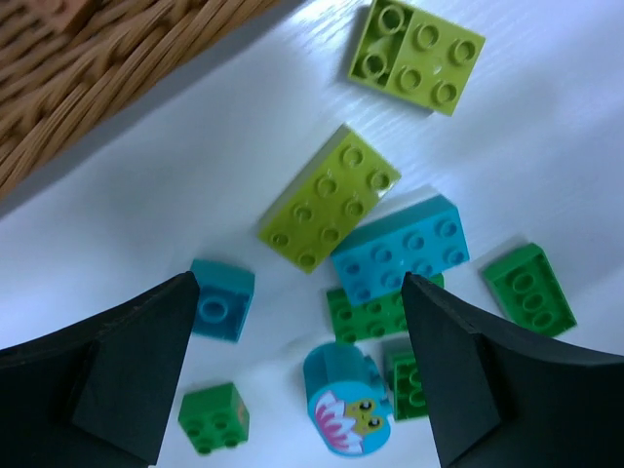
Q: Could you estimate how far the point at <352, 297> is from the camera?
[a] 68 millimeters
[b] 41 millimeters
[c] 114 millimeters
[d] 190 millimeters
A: d
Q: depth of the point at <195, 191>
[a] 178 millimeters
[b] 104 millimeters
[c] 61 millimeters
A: a
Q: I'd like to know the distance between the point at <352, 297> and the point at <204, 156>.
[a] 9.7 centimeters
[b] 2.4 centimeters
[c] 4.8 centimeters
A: a
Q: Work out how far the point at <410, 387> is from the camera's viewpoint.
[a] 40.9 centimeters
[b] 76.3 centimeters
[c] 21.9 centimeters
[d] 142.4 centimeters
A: c
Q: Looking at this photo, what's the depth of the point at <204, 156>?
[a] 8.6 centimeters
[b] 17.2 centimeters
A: b
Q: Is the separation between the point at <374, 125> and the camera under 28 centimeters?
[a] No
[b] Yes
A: b
